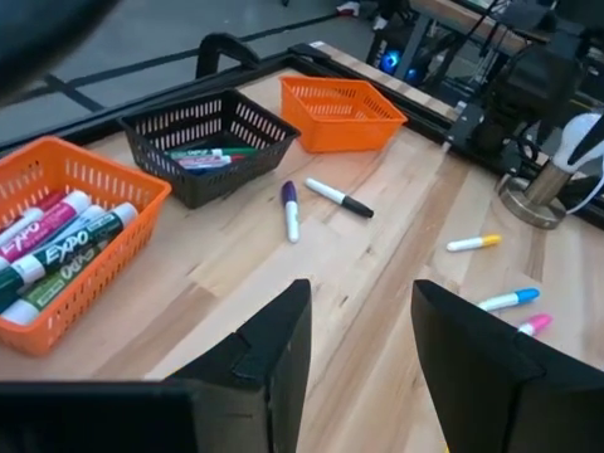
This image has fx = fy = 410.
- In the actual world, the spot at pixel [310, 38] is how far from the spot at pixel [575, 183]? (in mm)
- 3177 mm.
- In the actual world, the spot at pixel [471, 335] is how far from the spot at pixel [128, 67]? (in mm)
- 2656 mm.
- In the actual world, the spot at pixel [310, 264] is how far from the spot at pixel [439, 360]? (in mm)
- 309 mm.
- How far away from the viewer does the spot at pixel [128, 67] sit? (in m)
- 2.356 m.
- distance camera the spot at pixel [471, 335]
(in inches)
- 2.8 in.
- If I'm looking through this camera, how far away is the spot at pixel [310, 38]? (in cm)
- 337.2 cm.
